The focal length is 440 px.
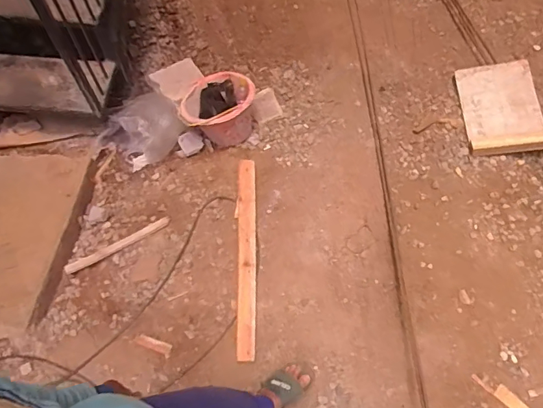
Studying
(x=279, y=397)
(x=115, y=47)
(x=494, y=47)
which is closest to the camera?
(x=279, y=397)

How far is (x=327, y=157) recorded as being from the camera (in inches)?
73.13

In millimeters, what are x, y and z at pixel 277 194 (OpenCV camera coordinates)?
(25, -37, 1751)

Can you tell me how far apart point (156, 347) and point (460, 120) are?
5.044 ft

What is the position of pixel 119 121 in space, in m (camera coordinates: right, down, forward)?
(-0.590, -0.323, 1.767)

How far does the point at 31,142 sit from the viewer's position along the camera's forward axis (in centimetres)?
174.6

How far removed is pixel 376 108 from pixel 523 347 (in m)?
1.127

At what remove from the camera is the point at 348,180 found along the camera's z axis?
5.822 feet

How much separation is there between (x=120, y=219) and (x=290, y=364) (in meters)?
0.828

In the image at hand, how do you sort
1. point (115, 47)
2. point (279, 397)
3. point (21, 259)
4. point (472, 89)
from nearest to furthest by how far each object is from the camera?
point (279, 397) → point (21, 259) → point (115, 47) → point (472, 89)

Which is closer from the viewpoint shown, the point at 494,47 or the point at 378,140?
the point at 378,140

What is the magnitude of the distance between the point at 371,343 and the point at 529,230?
0.766 meters

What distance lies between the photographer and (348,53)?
7.162 feet

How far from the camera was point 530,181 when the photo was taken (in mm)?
1725

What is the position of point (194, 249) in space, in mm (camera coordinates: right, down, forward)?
(-281, 166, 1644)

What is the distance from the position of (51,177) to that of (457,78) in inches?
69.71

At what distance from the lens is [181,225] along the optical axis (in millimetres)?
1694

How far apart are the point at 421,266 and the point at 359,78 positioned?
0.977 m

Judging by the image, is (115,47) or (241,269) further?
(115,47)

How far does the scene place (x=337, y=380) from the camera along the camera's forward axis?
1.389 m

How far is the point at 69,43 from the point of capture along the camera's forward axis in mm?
1712

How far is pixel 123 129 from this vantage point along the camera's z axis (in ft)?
6.072

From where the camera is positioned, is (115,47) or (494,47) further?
(494,47)
